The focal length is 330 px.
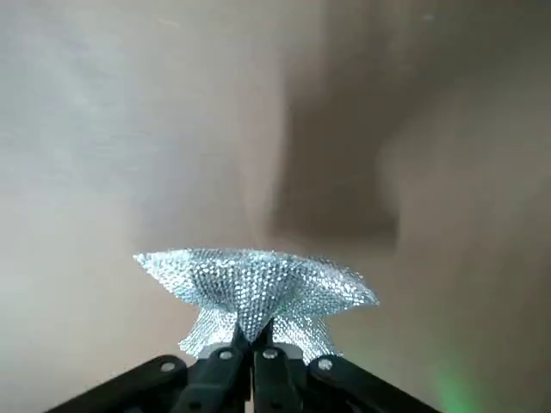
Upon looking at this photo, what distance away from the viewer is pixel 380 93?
0.163 meters

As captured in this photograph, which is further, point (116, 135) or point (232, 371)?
point (116, 135)

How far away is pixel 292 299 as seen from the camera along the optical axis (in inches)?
5.30

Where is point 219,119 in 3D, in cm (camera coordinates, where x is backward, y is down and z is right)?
(-17.0, -4.5, -2.9)

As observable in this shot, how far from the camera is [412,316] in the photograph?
0.280m

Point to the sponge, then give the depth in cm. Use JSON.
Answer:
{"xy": [257, 287], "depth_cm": 13.0}

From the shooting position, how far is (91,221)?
20.8cm

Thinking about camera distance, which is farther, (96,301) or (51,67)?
(96,301)

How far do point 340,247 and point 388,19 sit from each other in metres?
0.136

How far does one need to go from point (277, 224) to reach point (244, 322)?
0.296 feet

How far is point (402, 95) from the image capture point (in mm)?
164

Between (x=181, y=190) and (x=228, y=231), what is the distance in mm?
40

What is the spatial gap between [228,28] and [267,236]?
122 mm

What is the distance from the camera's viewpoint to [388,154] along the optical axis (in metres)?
0.183

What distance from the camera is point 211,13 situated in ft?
0.464

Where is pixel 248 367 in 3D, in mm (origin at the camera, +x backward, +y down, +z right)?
(-116, 56, -10)

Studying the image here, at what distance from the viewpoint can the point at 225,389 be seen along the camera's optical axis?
0.086 meters

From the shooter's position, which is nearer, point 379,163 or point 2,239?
point 379,163
